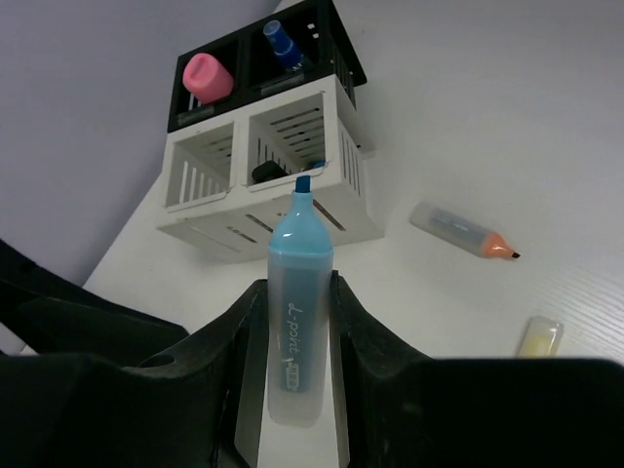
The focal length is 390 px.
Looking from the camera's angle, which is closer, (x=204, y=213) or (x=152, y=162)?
(x=204, y=213)

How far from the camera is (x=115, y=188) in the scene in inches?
22.59

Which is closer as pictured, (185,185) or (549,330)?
(549,330)

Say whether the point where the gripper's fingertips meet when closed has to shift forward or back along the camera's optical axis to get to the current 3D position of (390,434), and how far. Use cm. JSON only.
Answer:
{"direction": "back", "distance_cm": 10.1}

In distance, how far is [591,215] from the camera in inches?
12.79

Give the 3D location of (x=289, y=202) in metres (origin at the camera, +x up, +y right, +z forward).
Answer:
(0.028, -0.020, 0.316)

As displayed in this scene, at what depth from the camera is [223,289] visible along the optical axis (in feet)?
1.512

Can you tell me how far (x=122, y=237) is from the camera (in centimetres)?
57.5

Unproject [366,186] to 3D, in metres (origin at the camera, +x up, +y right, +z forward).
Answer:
(0.056, 0.058, 0.429)

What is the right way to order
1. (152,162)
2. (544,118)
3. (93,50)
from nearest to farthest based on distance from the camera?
(544,118)
(93,50)
(152,162)

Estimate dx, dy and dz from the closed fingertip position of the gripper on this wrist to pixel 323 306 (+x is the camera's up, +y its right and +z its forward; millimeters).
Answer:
(-6, 9, -8)

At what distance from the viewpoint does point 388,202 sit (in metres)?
0.410

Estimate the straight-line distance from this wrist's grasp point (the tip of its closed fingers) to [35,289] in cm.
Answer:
11.9

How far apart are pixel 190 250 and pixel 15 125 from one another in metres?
0.248

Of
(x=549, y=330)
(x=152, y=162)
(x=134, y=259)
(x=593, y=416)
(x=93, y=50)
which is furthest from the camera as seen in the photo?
(x=152, y=162)

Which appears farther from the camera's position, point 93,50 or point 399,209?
point 93,50

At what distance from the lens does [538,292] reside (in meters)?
0.322

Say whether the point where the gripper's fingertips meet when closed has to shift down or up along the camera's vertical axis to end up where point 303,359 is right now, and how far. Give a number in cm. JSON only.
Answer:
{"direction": "down", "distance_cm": 2.7}

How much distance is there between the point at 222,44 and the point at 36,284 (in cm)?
33.4

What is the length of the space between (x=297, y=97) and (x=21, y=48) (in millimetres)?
334

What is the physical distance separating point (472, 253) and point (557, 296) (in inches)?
2.97

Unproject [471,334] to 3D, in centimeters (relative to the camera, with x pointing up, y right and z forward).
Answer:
(-8.5, 13.6, 33.2)

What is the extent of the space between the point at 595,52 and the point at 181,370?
47.5 centimetres

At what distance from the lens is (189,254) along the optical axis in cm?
50.4

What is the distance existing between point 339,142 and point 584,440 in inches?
11.54

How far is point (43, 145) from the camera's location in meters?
0.480

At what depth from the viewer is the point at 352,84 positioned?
472mm
